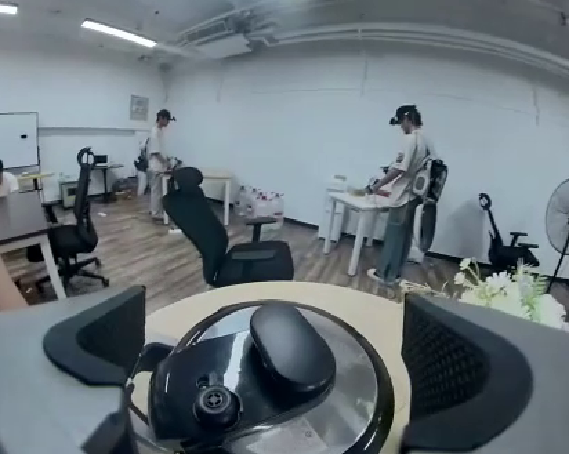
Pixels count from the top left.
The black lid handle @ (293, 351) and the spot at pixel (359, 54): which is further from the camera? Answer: the spot at pixel (359, 54)
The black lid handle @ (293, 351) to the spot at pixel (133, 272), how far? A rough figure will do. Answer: 2.19 metres
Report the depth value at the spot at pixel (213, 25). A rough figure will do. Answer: 2.11 metres
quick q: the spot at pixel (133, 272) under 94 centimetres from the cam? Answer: nope
